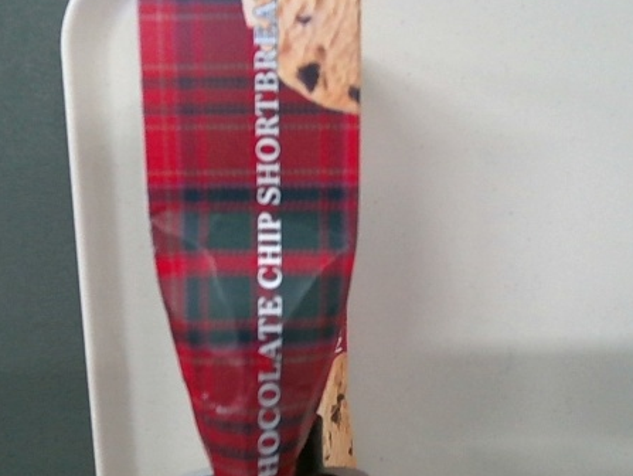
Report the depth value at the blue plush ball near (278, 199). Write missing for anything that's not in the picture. missing
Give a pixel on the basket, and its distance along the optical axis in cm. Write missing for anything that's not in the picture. missing
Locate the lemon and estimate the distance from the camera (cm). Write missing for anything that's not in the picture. missing
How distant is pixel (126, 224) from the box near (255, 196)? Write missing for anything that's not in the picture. 13.1 cm.
